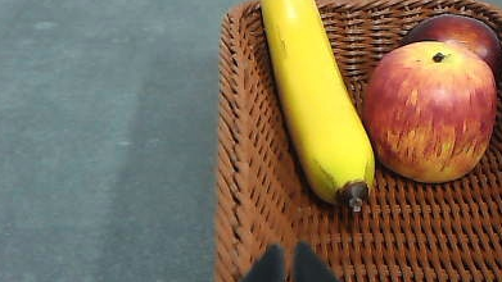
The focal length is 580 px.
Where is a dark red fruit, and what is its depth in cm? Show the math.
Position in the image: (460, 35)
Edges: (419, 23), (500, 52)
Size in pixels = sqrt((500 - 419)^2 + (52 - 23)^2) = 86 px
Real size: about 5.2 cm
Depth = focal length * real size / size in pixels = 580 * 5.2 / 86 = 35.1 cm
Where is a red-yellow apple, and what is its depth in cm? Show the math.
Position in the image: (430, 112)
Edges: (429, 41), (429, 181)
Size in pixels = 181 - 41 = 140 px
Real size: about 7.6 cm
Depth = focal length * real size / size in pixels = 580 * 7.6 / 140 = 31.5 cm
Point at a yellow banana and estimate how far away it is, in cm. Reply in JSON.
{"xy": [312, 76], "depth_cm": 33.2}
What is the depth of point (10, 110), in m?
0.40
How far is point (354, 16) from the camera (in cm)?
42.4
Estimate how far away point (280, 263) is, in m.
0.11
